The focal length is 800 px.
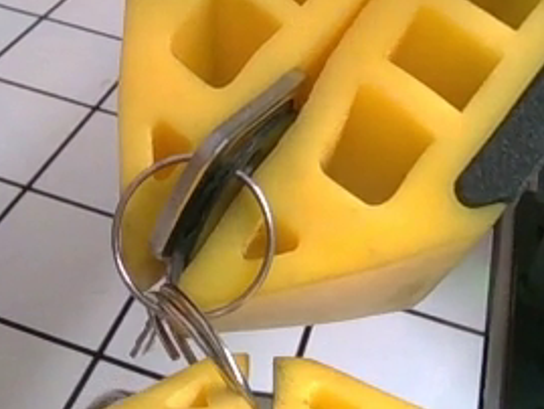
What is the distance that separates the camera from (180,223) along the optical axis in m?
0.088

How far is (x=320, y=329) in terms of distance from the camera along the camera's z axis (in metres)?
0.467

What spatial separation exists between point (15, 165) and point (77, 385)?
0.592ft

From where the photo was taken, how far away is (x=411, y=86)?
0.088 m

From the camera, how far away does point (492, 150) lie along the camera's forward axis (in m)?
0.086

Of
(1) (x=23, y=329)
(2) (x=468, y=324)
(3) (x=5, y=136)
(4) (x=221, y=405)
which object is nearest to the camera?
(4) (x=221, y=405)

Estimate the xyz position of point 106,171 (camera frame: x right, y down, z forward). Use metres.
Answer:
(-0.112, -0.023, 0.540)

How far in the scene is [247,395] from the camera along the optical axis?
8.3 cm

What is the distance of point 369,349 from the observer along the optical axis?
1.514 feet

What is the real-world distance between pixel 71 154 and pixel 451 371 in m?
0.283

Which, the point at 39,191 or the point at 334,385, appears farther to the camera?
the point at 39,191

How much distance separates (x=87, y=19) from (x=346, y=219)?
64.3cm

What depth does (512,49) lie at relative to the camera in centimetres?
8.7

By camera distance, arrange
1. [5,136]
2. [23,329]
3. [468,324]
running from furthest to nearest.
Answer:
[5,136] → [468,324] → [23,329]

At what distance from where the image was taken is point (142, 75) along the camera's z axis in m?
0.092

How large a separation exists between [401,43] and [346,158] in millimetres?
15

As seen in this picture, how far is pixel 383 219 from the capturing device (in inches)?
3.45

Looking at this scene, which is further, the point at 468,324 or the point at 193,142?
the point at 468,324

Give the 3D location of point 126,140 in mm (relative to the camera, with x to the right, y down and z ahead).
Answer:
(-17, -7, 92)

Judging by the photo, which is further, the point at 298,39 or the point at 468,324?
the point at 468,324

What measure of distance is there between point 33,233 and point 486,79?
1.435 feet

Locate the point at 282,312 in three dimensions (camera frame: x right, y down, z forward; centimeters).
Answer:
(0.1, 1.3, 9.8)
